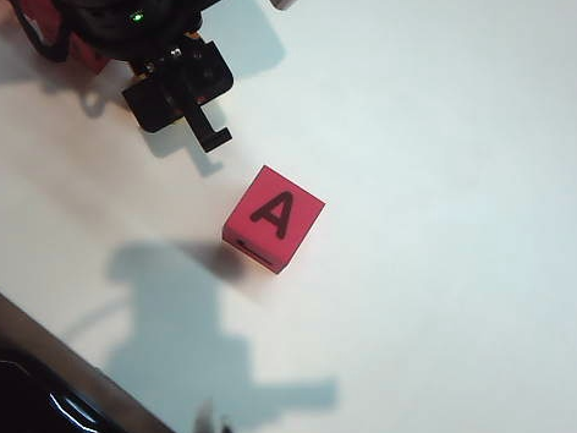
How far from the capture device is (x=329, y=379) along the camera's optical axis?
40.3 cm

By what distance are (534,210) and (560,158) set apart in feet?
0.176

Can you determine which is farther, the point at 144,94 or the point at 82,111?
the point at 82,111

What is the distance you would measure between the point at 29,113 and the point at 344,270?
265 millimetres

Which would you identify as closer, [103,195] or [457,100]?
[103,195]

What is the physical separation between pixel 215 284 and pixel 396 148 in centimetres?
18.2

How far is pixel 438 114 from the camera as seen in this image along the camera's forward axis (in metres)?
0.466

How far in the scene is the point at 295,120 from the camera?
17.54 inches

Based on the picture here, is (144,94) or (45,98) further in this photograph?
(45,98)

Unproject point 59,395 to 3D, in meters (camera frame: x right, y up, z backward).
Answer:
(-0.390, -0.305, -0.934)

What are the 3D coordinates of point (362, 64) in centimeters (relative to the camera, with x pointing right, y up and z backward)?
(6.1, 12.6, -46.7)

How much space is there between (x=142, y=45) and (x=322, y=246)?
207mm

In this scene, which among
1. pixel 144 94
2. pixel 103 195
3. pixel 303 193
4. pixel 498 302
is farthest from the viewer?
pixel 498 302

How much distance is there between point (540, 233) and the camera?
0.456 meters

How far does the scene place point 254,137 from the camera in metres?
0.437

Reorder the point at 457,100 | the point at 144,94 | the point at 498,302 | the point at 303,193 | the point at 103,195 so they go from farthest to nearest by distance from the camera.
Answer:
the point at 457,100
the point at 498,302
the point at 103,195
the point at 303,193
the point at 144,94

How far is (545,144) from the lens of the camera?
0.475 meters

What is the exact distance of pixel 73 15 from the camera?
25.2 centimetres

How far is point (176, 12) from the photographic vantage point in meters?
0.278

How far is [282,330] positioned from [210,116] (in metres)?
0.174

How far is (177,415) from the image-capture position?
1.253 ft

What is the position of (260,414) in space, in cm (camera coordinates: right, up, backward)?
(-1.9, -13.9, -39.1)

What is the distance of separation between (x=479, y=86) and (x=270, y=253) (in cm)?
24.5
